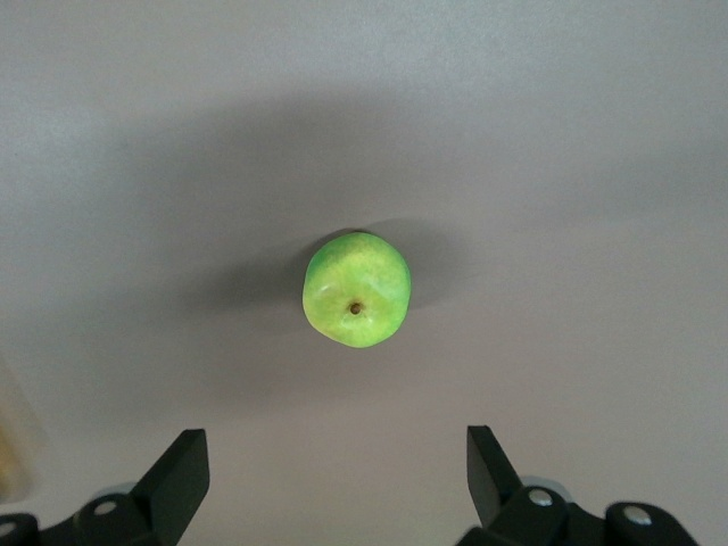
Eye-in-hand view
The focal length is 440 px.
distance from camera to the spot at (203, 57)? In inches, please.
Somewhere near 12in.
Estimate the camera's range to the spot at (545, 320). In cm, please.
The depth is 38cm.
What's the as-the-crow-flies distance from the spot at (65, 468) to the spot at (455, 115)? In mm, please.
Roughly 505mm in a straight line.
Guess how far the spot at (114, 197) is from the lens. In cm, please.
The camera is 33cm from the spot at (114, 197).
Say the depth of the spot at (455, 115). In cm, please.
About 31cm from the camera.
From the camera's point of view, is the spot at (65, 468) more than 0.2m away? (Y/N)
Y.
